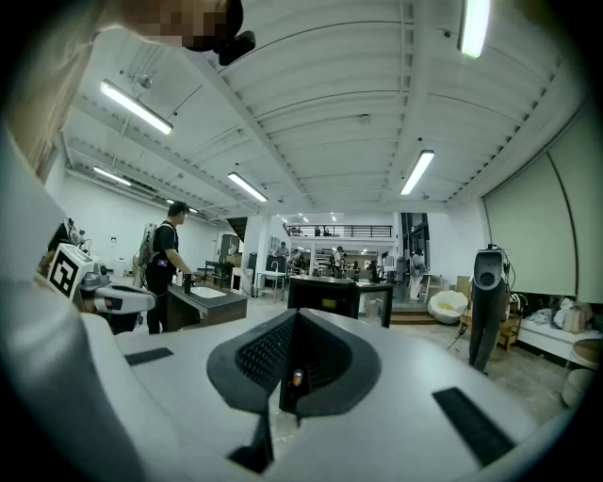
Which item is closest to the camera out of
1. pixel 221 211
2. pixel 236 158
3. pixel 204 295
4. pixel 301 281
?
pixel 301 281

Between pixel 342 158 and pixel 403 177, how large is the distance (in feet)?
4.87

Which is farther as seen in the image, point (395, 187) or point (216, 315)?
point (395, 187)

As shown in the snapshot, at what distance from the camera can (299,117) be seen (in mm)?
1714

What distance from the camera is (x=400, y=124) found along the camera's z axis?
1.49 metres

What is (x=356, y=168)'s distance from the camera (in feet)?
8.95

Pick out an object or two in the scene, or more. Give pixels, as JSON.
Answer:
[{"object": "fridge", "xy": [324, 297]}]

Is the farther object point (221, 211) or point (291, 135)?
point (221, 211)

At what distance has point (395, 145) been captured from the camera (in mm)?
1904

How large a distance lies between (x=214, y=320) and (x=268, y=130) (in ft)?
8.79

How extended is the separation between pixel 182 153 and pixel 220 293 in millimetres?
3315

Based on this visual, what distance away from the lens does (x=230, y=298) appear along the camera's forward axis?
1.37 m

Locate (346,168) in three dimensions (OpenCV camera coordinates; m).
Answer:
(0.967, -1.454, 2.787)

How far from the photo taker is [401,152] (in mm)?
1974

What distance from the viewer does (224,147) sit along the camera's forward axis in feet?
7.67

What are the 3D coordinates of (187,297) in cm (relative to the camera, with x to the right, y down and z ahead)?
(-109.2, 58.8, 107.7)

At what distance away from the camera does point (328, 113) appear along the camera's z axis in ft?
5.23

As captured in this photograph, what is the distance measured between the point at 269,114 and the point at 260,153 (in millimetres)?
927
